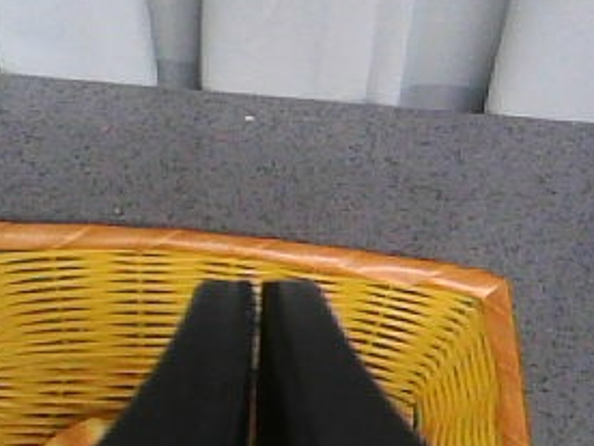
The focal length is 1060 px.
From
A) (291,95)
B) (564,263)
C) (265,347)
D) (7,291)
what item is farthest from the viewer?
(291,95)

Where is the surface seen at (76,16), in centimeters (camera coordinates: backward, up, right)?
(-61.1, 12.1, -13.0)

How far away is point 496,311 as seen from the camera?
0.514m

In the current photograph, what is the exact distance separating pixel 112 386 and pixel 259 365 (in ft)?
1.457

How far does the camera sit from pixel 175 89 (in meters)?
0.661

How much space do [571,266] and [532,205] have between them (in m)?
0.044

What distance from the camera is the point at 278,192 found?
618 mm

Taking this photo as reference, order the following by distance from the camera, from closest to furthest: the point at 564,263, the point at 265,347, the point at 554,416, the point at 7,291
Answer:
the point at 265,347 → the point at 7,291 → the point at 554,416 → the point at 564,263

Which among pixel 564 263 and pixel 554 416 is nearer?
pixel 554 416

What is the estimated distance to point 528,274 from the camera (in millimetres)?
599

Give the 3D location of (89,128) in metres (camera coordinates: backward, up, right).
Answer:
(-0.635, 0.057, -0.126)

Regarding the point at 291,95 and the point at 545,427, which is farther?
the point at 291,95

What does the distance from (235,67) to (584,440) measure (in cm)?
28.6

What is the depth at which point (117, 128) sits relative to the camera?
0.637 meters

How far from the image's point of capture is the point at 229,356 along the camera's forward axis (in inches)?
3.73

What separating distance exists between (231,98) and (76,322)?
7.78 inches

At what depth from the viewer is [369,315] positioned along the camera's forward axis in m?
0.528

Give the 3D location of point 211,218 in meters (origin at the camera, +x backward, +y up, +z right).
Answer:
(-0.603, 0.002, -0.048)

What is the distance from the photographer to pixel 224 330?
100mm

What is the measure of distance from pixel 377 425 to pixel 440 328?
0.449 meters

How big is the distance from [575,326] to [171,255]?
223 millimetres

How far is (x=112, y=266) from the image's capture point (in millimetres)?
512
